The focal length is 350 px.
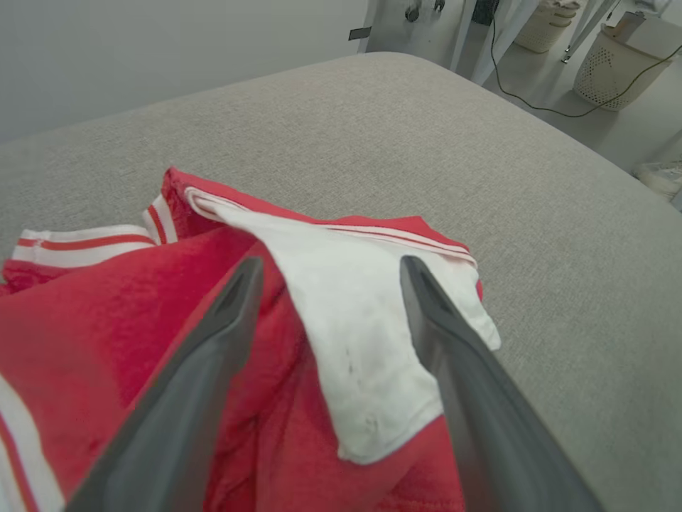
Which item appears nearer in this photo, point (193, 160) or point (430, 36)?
point (193, 160)

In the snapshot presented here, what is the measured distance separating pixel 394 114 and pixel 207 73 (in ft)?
1.164

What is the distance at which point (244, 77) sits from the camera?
588 mm

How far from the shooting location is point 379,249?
5.81 inches

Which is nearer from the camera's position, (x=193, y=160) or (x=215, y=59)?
(x=193, y=160)

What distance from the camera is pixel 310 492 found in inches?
3.81

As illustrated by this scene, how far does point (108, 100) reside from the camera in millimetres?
455

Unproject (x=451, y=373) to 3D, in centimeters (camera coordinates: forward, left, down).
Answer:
(7.3, -2.2, 2.4)

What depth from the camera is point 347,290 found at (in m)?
0.120

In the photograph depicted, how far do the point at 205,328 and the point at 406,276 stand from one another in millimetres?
54

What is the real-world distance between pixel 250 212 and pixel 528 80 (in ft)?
7.034

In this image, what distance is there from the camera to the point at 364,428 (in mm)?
99

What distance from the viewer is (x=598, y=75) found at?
1.710 metres

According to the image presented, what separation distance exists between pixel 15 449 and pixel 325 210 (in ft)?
0.647

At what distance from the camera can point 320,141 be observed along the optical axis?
29.8cm

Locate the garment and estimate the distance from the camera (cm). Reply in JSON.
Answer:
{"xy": [96, 306], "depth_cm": 11.8}

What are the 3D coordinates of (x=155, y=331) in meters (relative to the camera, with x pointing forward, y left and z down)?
(0.124, 0.068, 0.028)

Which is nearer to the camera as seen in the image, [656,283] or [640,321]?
[640,321]
